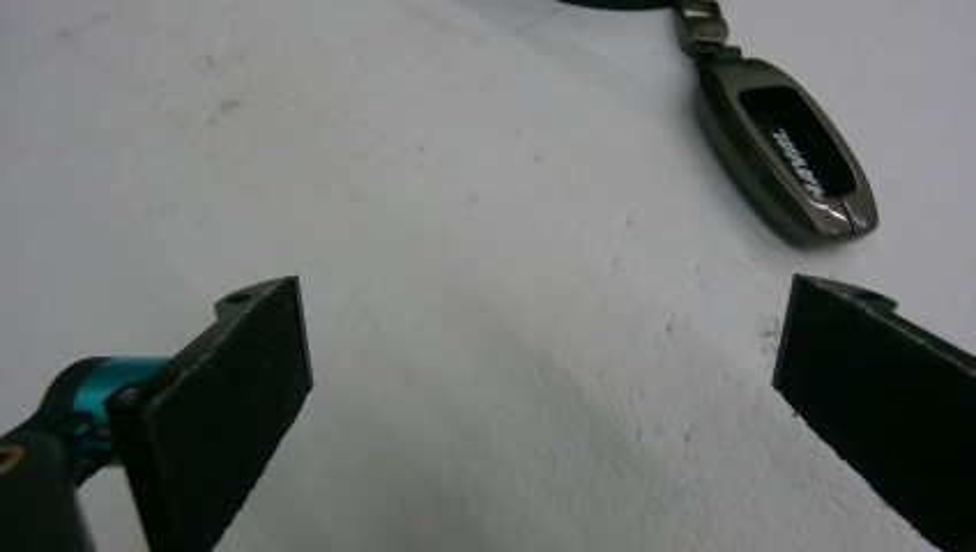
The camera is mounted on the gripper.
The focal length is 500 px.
The physical width of the key fob at [776, 141] comes out to 4 cm.
